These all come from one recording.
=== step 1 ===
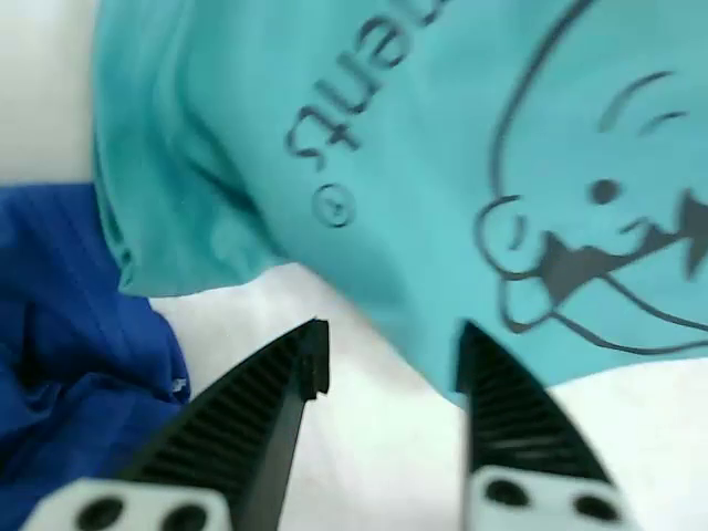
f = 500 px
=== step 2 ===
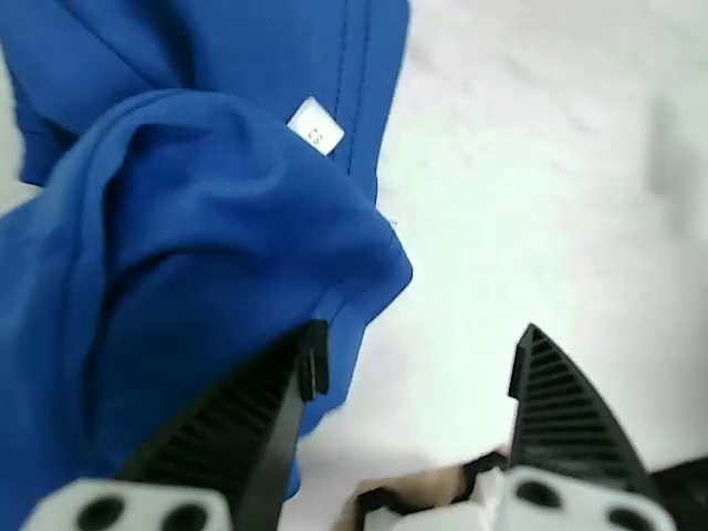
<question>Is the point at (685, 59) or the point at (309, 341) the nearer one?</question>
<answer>point at (309, 341)</answer>
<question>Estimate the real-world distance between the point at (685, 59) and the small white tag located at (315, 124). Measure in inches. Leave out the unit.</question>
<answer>4.9</answer>
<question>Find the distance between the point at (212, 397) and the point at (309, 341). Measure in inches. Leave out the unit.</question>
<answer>1.2</answer>
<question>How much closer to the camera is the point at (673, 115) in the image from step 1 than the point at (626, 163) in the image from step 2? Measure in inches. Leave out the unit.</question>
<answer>1.1</answer>
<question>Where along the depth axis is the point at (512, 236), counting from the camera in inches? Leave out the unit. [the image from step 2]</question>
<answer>7.4</answer>
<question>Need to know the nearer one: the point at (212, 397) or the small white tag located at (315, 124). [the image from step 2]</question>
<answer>point at (212, 397)</answer>
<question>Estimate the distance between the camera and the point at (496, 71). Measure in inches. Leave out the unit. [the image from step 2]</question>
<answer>6.5</answer>
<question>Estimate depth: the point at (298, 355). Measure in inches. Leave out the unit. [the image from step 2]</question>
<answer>4.7</answer>
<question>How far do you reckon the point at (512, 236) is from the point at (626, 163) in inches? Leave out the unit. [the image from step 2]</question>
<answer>1.8</answer>
